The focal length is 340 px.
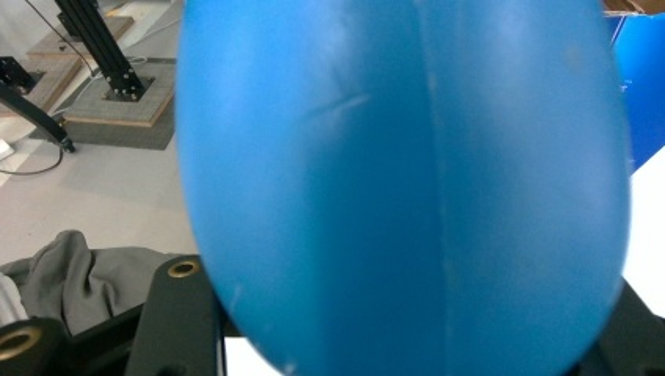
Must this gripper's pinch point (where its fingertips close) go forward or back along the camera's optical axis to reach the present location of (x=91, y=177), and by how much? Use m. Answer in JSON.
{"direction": "forward", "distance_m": 1.163}

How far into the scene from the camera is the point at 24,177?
4.235ft

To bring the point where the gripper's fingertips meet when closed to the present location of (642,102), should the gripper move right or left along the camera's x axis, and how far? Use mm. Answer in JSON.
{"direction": "right", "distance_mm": 233}

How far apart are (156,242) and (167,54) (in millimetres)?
1091

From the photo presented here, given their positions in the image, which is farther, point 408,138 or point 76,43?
point 76,43

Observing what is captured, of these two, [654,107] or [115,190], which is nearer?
[654,107]

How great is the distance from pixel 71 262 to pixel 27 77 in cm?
174.6

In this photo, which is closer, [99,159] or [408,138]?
[408,138]

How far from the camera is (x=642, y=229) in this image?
0.305 meters

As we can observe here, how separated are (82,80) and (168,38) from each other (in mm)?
477

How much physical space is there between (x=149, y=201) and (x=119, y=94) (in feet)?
2.030

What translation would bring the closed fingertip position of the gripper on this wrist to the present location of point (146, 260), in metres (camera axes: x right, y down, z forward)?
(-0.230, 0.081, 0.292)

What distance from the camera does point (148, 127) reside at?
1418 millimetres

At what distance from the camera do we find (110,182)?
4.127 feet

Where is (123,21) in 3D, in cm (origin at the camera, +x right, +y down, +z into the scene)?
(-119.3, -95.2, 193.2)

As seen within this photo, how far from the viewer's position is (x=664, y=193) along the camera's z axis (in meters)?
0.327

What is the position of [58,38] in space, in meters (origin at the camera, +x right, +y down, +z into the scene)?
(-1.475, -0.807, 1.828)

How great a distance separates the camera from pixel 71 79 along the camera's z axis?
1629 mm

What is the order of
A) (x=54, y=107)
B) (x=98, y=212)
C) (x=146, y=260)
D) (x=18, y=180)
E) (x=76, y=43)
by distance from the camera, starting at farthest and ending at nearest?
(x=76, y=43)
(x=54, y=107)
(x=18, y=180)
(x=98, y=212)
(x=146, y=260)

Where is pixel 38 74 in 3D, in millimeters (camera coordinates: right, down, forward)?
(-1410, -545, 1627)

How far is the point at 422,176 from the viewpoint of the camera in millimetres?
49

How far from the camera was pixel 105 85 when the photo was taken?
1551mm

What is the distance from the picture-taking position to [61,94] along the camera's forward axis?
61.58 inches

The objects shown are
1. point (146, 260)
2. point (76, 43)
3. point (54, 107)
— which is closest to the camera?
point (146, 260)

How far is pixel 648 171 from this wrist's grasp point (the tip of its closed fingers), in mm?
390

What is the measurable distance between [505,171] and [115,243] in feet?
4.279

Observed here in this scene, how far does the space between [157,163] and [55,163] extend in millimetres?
412
